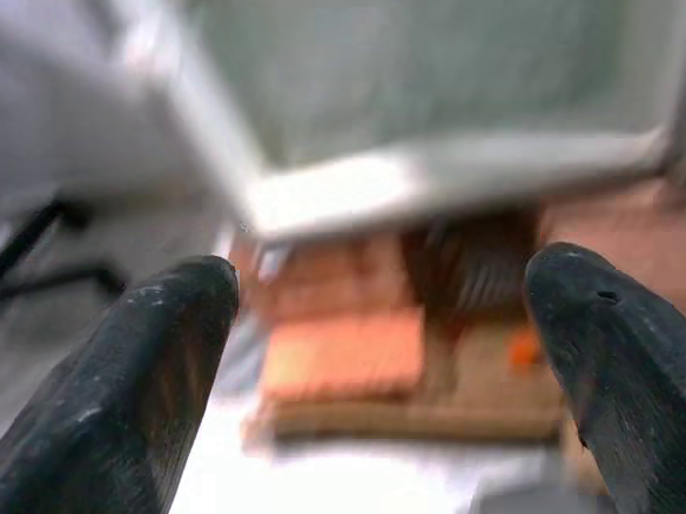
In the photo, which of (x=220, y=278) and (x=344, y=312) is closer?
(x=220, y=278)

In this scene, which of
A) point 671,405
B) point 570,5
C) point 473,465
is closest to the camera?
point 671,405

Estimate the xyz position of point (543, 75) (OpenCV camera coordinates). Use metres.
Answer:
(0.195, -0.176, 0.452)

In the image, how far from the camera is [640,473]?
0.07m

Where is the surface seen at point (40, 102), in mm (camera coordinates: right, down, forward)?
(-552, -283, 878)

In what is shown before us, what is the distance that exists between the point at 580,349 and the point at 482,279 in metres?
0.58

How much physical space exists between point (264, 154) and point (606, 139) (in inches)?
13.30

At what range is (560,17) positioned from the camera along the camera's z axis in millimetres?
412

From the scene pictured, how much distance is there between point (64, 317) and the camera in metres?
0.86

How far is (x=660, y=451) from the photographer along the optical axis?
0.06 meters

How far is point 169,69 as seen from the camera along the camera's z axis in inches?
14.86

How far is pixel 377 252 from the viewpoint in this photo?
0.51 metres

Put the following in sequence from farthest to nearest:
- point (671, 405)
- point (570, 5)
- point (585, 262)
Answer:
point (570, 5) → point (585, 262) → point (671, 405)

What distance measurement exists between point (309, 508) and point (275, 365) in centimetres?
16.3

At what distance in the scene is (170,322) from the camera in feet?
0.23

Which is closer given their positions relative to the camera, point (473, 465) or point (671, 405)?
point (671, 405)

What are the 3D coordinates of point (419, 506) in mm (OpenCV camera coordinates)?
(81, 262, 501)

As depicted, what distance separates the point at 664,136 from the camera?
1.328 ft

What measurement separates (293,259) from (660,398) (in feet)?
1.54

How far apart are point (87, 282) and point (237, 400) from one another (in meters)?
0.38

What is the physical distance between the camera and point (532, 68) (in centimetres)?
44.8

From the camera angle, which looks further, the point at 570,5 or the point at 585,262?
the point at 570,5

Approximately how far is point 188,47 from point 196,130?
0.07 metres
